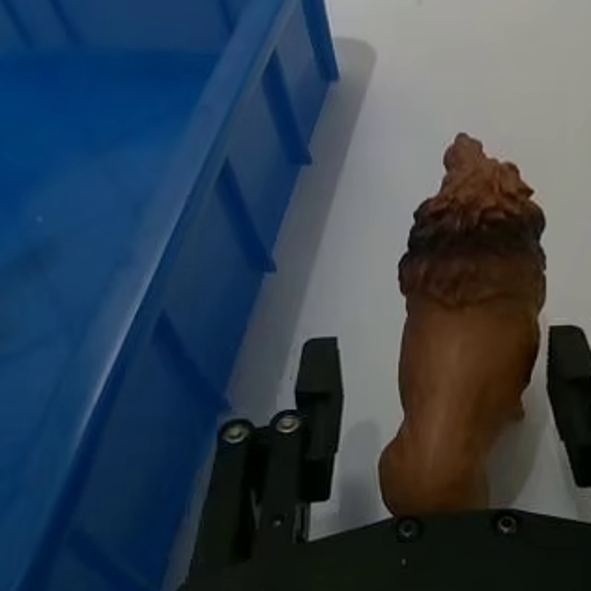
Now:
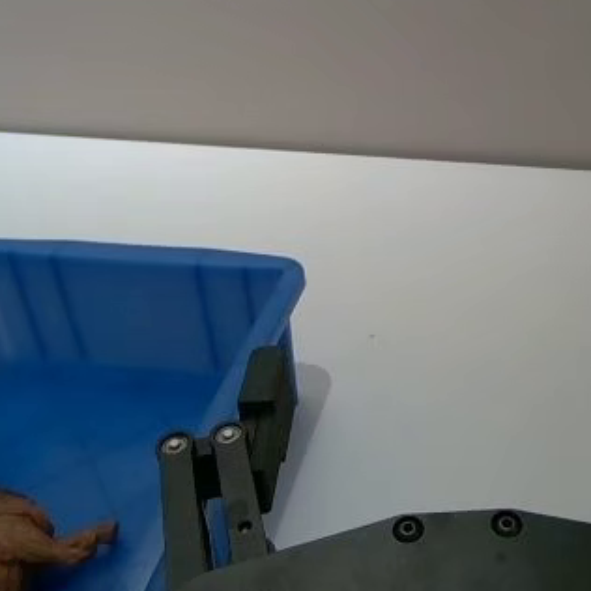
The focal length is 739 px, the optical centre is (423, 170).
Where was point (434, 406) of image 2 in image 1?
[505, 75]
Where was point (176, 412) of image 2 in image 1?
[187, 98]
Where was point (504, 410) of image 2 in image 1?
out of view
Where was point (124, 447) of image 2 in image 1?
[137, 136]
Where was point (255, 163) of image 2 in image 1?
out of view
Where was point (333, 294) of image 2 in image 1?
out of view
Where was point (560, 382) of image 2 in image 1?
out of view
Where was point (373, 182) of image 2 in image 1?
out of view
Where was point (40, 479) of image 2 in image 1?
[44, 174]
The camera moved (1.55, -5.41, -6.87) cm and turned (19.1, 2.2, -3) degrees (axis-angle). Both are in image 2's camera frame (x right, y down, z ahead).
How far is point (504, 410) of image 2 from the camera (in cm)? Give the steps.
Same point in image 1: out of view, so can't triangulate
Depth by eye ≈ 36.0 cm
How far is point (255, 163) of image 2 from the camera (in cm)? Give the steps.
Same point in image 1: out of view, so can't triangulate
Depth by eye ≈ 59.2 cm
